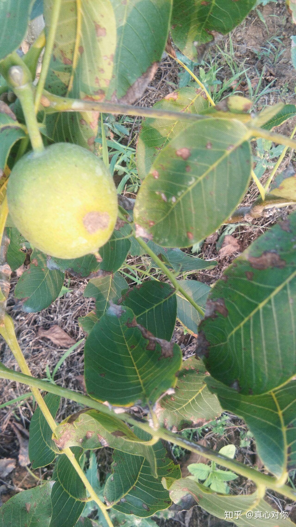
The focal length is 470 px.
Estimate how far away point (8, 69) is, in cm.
20.2
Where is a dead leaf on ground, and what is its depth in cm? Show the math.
Position in the image: (22, 443)
Opposite edges: (17, 422), (26, 466)
Apparent size = sqrt((26 - 17)^2 + (466 - 422)^2) = 45 px
Real size ≈ 5.1 cm
Distance from the camera = focal length * real size / apparent size = 470 * 5.1 / 45 = 53.3 cm
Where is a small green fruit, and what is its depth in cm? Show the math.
Position in the image: (63, 201)
Opposite edges: (29, 153), (97, 249)
Apparent size = sqrt((97 - 29)^2 + (249 - 153)^2) = 118 px
Real size ≈ 5.0 cm
Distance from the camera = focal length * real size / apparent size = 470 * 5.0 / 118 = 19.9 cm
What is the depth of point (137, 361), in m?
0.242
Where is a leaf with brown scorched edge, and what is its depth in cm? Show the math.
Position in the image: (195, 183)
Opposite edges: (152, 239), (241, 123)
Apparent size = sqrt((241 - 152)^2 + (239 - 123)^2) = 146 px
Real size ≈ 6.5 cm
Distance from the camera = focal length * real size / apparent size = 470 * 6.5 / 146 = 20.9 cm
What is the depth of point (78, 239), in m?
0.204
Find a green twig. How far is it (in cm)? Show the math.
Position in the image: (26, 102)
Opposite edges: (16, 66), (40, 151)
Apparent size = sqrt((40 - 16)^2 + (151 - 66)^2) = 88 px
Real size ≈ 3.7 cm
Distance from the camera = focal length * real size / apparent size = 470 * 3.7 / 88 = 19.8 cm
